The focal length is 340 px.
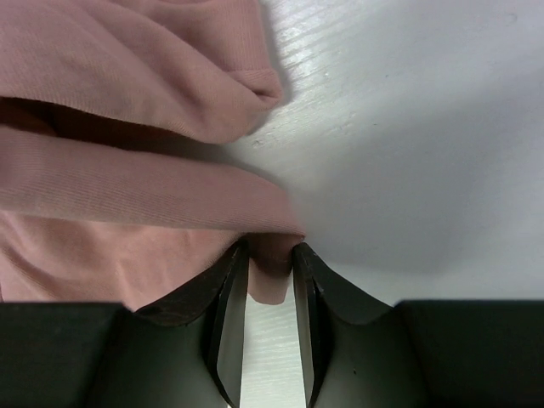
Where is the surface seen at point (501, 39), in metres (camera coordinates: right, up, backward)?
(0.075, 0.052, -0.106)

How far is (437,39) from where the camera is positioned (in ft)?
0.360

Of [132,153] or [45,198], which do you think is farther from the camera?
[132,153]

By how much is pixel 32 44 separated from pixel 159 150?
6.8cm

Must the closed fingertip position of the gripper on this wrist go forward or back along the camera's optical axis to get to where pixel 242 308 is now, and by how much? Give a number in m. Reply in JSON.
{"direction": "back", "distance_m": 0.023}

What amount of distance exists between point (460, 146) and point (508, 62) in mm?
30

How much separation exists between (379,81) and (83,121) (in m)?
0.114

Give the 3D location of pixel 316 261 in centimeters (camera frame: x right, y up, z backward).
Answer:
(1.6, -2.0, -11.3)

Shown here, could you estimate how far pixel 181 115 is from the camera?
10.1 centimetres

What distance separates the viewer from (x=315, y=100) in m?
0.124

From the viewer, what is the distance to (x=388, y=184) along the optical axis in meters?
0.130

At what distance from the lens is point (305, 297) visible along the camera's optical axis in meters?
0.093

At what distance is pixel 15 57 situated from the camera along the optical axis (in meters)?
0.074

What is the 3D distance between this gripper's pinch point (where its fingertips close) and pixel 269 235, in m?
0.011

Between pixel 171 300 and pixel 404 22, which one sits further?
pixel 404 22

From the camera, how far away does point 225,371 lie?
85 mm

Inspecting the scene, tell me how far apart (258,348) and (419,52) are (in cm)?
15.2

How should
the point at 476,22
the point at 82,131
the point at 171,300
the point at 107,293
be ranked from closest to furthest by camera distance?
the point at 171,300 → the point at 476,22 → the point at 82,131 → the point at 107,293

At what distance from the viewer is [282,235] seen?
0.141 metres

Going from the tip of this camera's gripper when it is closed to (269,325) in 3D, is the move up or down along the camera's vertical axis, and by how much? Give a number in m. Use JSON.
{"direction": "down", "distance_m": 0.041}

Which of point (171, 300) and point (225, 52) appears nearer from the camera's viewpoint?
point (171, 300)

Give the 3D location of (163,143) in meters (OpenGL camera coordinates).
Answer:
(-0.044, 0.025, -0.140)

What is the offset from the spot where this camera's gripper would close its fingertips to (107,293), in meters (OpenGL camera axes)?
(-0.080, -0.024, -0.016)

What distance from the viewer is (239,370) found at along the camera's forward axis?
0.375ft

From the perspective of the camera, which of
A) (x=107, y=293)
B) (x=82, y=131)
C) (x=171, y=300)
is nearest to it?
(x=171, y=300)

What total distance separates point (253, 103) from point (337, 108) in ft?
0.109

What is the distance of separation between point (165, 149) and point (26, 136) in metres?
0.060
